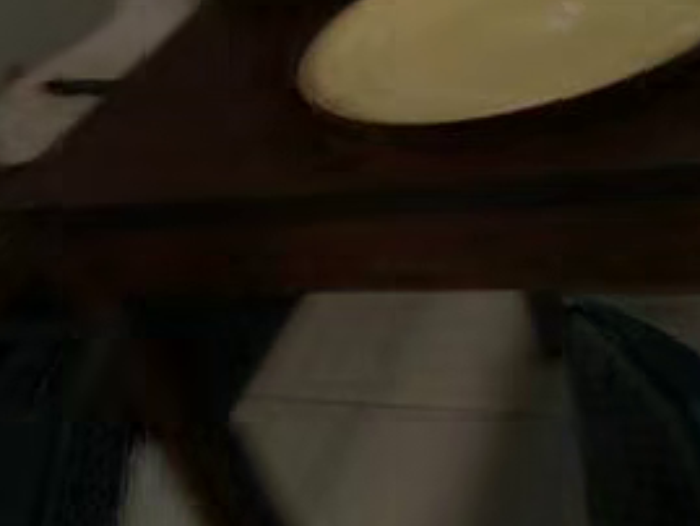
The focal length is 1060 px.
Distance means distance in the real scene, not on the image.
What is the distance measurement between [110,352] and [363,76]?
450 millimetres

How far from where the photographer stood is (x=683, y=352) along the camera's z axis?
0.324 feet

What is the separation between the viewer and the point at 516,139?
428 mm

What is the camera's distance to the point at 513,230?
424mm

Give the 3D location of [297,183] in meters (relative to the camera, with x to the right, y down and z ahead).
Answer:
(-0.023, -0.036, 0.468)

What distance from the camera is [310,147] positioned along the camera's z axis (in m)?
0.493

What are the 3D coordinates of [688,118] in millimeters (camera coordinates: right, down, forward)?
(124, -54, 403)

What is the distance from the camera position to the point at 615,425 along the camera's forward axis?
0.333 ft

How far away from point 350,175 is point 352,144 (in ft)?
0.090

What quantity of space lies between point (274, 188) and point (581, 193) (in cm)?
13.8

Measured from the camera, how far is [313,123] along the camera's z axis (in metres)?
0.512

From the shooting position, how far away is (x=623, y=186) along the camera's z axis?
1.286 feet

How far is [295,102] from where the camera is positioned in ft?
1.778

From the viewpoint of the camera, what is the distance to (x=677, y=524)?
87mm

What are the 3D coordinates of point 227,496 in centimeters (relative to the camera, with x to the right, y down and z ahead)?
(-8.2, 15.4, 70.8)
